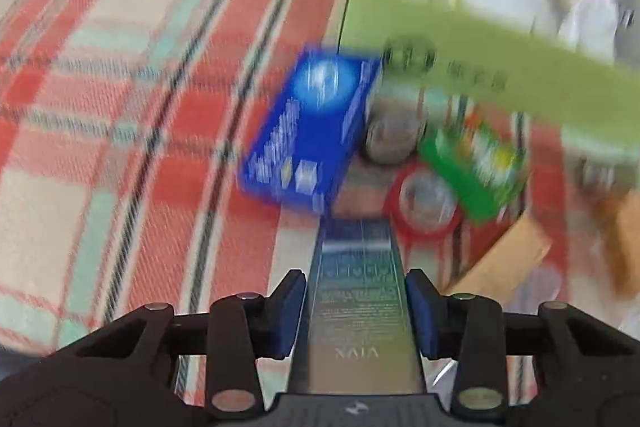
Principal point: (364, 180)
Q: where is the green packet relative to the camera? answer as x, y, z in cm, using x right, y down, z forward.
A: [7.7, -0.5, 24.7]
